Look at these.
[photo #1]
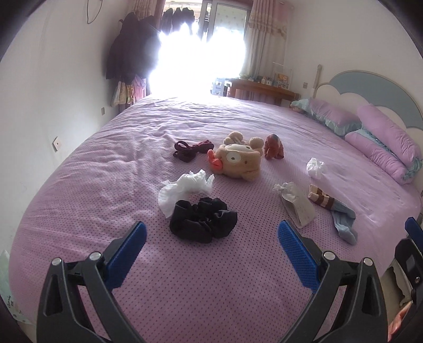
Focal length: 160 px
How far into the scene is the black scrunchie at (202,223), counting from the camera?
I'd say 176 mm.
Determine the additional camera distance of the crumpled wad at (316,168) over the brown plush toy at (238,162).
50 mm, approximately.
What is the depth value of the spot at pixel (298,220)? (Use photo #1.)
The camera is 224 mm from the spot at pixel (298,220).
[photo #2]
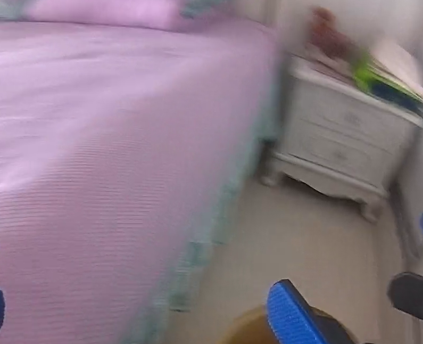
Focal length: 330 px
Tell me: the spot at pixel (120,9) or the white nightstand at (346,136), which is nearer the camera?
It looks like the spot at pixel (120,9) is nearer.
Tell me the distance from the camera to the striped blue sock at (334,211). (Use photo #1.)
I'd say 244 mm.
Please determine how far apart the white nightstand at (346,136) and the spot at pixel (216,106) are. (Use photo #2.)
They're about 712 mm apart.
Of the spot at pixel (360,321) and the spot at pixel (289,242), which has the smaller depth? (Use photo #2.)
The spot at pixel (360,321) is closer to the camera.
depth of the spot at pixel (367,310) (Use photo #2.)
That's 840 mm.
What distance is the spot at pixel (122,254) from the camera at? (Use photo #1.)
Depth: 70 mm.
